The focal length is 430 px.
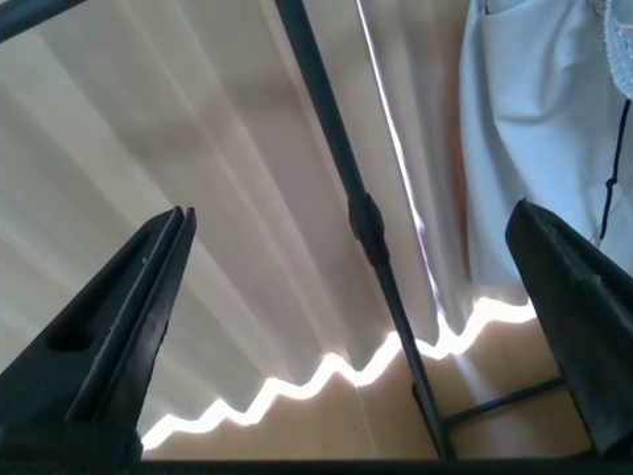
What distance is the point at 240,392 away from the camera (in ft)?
4.171

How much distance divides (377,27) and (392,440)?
97.4cm

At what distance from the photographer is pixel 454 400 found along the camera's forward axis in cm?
113.9

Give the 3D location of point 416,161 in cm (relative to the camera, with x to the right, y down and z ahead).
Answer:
(18.2, -13.7, 77.3)

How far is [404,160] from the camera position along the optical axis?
2.523 feet

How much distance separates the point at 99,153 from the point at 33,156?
0.104 meters

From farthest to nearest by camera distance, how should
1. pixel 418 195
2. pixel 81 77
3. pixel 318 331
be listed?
pixel 318 331 > pixel 418 195 > pixel 81 77

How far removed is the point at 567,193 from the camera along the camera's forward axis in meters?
0.538

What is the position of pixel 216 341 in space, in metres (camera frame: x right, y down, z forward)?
(-0.248, 0.260, 1.069)

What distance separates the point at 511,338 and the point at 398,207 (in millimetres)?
618

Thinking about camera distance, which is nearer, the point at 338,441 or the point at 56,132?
the point at 56,132

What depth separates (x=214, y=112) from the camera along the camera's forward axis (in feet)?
2.177

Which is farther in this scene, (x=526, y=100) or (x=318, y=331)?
(x=318, y=331)

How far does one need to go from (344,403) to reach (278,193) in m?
0.707

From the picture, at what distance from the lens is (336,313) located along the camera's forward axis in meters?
1.062

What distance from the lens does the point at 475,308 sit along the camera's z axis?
1.134 m

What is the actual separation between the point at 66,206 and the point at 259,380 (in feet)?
2.436

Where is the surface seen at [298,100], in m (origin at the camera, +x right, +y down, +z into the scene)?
(-0.027, -0.215, 0.673)

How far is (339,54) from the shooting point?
0.627m

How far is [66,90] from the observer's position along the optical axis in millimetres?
612

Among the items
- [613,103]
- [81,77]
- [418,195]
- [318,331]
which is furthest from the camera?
[318,331]

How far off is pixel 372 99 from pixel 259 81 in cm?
18.1

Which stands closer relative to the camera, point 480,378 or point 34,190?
point 34,190
